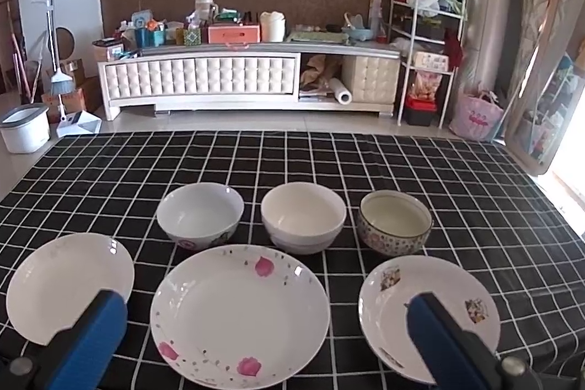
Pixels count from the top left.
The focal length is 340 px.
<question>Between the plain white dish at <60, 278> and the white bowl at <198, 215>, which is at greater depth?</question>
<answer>white bowl</answer>
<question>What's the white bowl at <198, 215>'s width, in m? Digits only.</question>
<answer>0.115</answer>
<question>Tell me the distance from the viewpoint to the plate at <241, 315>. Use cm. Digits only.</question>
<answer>35.9</answer>
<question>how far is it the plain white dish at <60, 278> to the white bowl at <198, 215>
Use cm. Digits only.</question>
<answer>21.5</answer>
